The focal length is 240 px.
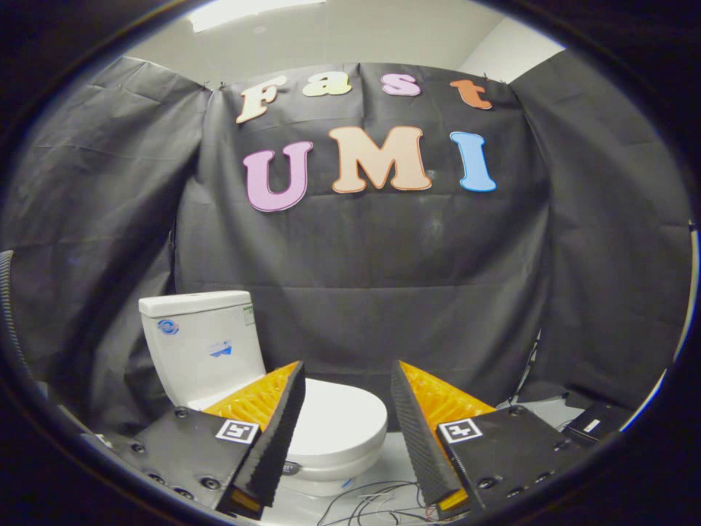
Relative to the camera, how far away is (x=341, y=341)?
80.5cm

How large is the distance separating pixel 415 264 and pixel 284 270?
0.448m

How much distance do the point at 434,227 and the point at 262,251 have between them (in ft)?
1.984

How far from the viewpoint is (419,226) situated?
758mm

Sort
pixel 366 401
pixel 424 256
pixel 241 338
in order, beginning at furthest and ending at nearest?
pixel 424 256 → pixel 241 338 → pixel 366 401

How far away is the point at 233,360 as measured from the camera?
58.2 centimetres

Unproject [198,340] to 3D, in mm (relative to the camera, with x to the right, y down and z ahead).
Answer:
(-383, 216, 483)

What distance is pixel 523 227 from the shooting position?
2.323 feet

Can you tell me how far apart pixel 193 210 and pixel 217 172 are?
0.207 meters

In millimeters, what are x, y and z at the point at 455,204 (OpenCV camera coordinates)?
(353, -232, 736)

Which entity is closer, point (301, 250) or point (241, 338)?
point (241, 338)

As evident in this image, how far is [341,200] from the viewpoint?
78.6cm

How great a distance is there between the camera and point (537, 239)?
688 millimetres

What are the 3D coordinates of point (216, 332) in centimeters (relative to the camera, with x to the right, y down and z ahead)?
(-36.2, 21.1, 54.7)

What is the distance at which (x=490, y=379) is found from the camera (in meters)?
0.721

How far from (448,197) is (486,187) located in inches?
6.35

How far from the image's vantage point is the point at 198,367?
462 mm

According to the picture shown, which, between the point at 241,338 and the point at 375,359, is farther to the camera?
the point at 375,359

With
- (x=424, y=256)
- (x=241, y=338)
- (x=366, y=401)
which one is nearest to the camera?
(x=366, y=401)

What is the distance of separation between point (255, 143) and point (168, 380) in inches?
38.64

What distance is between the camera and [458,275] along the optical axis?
753mm

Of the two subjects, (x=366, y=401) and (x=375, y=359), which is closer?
(x=366, y=401)

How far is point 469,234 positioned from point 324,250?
0.498 m
